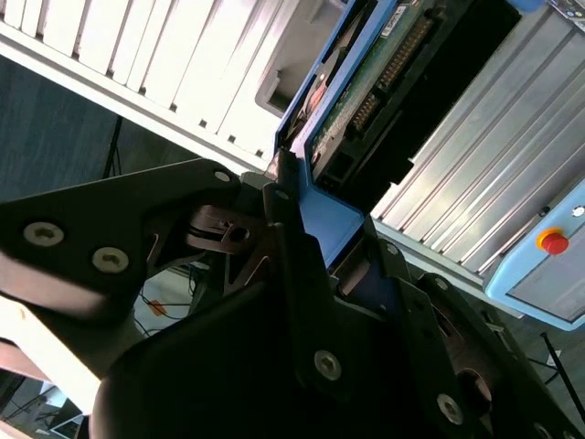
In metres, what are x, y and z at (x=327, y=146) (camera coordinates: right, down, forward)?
(0.014, -0.027, 0.138)

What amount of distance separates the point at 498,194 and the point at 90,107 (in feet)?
4.158

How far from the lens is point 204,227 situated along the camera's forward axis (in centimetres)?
10.6

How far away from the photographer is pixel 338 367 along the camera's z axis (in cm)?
6.7

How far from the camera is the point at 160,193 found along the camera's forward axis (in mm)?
91

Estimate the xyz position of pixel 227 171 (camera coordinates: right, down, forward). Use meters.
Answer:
(-0.020, -0.014, 0.112)

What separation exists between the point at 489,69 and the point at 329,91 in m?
0.356

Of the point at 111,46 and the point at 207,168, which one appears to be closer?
the point at 207,168

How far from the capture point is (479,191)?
504mm

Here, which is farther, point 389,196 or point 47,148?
point 47,148

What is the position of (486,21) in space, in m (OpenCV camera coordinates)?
(0.057, -0.057, 0.105)

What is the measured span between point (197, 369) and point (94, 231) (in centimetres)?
3.5

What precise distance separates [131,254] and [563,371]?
2.235m

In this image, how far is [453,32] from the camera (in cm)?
10.7

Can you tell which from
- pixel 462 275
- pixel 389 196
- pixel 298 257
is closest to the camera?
pixel 298 257

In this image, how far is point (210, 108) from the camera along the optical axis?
44.3 cm

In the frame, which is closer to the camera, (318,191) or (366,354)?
(366,354)

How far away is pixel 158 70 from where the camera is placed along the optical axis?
42.0cm

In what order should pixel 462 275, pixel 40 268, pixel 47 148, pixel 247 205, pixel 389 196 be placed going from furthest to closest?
pixel 47 148 > pixel 462 275 > pixel 389 196 > pixel 247 205 > pixel 40 268

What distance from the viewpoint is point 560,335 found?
1.851 meters

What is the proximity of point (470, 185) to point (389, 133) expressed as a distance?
1.422ft

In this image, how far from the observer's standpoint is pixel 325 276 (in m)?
0.088

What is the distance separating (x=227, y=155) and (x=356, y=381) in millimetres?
431
